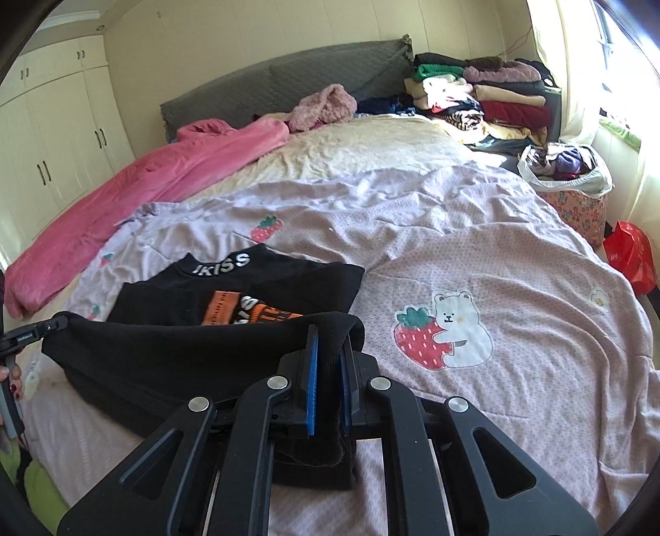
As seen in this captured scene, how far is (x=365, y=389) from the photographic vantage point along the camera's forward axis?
7.5 centimetres

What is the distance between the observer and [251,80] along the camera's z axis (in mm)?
1499

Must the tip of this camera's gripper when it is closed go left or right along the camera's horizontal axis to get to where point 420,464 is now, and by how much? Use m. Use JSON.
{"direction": "right", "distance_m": 0.020}

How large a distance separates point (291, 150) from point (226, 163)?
0.879 ft

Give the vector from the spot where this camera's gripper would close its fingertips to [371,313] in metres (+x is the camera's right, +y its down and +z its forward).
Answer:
(0.041, 0.005, 0.113)

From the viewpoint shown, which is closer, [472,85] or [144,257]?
[144,257]

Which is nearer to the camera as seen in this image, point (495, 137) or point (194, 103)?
point (495, 137)

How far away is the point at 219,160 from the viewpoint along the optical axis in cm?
83.5

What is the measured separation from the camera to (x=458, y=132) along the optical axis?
1079mm

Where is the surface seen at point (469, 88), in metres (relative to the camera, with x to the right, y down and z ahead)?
(0.817, -1.057, 1.003)

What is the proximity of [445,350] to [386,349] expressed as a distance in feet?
0.172

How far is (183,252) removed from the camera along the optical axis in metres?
0.407

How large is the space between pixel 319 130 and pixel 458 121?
2.515ft

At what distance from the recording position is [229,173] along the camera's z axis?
86.2cm

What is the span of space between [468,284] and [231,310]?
0.256 meters

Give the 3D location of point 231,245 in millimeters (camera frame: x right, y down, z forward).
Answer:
(-157, -41, 392)

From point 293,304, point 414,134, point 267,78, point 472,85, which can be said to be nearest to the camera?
point 293,304

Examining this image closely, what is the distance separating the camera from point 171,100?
1.578 meters

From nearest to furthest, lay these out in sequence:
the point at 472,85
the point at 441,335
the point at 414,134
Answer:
the point at 441,335 < the point at 414,134 < the point at 472,85

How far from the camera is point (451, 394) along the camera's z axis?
16.0 cm

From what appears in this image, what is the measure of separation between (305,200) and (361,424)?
445 millimetres

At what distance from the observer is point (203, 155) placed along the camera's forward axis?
825 mm

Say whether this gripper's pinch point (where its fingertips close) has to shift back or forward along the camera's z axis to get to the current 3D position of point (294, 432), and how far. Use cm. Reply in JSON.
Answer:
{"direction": "back", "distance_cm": 6.9}

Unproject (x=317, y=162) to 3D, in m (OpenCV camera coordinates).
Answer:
(-0.034, -0.329, 0.717)

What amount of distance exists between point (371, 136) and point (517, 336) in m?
0.933

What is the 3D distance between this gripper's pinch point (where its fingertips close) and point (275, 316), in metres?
0.118

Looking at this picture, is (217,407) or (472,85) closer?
(217,407)
